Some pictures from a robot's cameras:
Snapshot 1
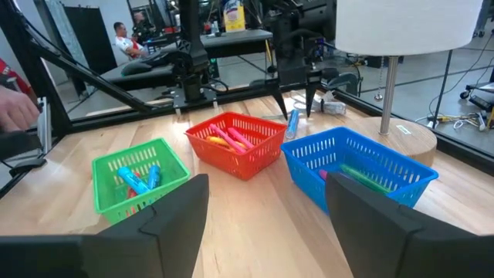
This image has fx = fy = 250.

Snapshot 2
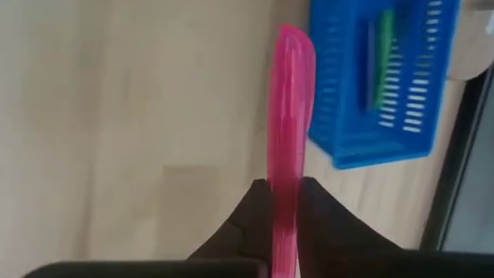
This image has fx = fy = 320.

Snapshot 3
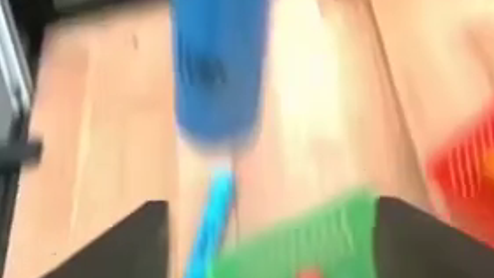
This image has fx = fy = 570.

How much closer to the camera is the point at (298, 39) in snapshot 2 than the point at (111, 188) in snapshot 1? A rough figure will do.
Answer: 29 centimetres.
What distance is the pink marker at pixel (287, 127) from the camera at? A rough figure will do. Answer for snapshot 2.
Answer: 10 centimetres.
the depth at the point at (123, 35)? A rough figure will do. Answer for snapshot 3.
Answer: 58 centimetres.
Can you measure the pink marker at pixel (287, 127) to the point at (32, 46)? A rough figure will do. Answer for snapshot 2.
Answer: 16 centimetres.
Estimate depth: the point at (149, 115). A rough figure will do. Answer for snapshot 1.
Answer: 72 centimetres.
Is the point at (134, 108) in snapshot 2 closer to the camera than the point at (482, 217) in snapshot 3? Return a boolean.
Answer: True
